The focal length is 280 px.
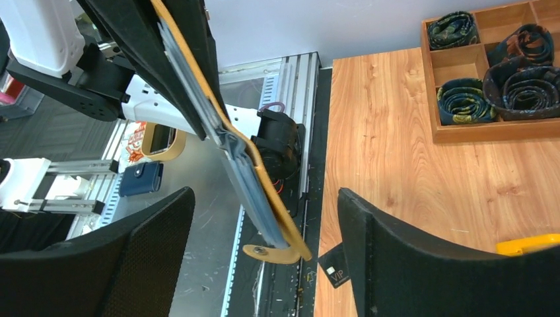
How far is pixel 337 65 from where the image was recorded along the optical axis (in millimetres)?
651

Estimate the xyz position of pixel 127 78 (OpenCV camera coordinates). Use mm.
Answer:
(-208, -109, 391)

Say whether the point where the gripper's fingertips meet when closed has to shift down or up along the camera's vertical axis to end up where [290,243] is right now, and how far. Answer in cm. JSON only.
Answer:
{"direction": "down", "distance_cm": 2.9}

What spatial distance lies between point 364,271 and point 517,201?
1.472ft

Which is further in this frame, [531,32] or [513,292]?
[531,32]

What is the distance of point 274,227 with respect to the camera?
15.1cm

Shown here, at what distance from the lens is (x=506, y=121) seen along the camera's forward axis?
0.422 metres

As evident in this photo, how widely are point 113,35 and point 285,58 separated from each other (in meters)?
0.590

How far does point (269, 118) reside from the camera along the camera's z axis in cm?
45.0

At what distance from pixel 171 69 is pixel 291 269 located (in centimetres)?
40.8

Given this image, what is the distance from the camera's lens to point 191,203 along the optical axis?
0.140m

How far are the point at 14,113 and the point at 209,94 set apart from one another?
368.0 centimetres

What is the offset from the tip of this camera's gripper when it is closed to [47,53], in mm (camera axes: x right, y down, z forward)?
(-253, -137, 168)

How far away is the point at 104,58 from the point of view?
38.6cm

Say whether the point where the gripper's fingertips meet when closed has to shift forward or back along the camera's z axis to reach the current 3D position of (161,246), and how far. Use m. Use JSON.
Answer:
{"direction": "back", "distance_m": 0.046}

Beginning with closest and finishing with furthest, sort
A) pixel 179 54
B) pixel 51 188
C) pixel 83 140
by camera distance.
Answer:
pixel 179 54, pixel 51 188, pixel 83 140

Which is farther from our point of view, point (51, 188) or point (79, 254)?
point (51, 188)

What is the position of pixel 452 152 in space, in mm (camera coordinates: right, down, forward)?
(295, -8, 476)

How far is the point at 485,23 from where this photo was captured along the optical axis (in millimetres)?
541

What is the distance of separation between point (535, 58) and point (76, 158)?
101.27 inches

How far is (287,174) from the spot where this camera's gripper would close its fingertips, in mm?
375

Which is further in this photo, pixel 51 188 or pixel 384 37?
pixel 51 188

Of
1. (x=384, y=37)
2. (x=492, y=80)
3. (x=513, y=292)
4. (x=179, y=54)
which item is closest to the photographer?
(x=513, y=292)

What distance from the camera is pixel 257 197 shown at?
0.473 feet

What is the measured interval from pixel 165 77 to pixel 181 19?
0.033 metres

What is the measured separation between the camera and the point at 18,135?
262.6 cm

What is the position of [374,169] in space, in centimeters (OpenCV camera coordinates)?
(17.3, 2.2, 50.8)
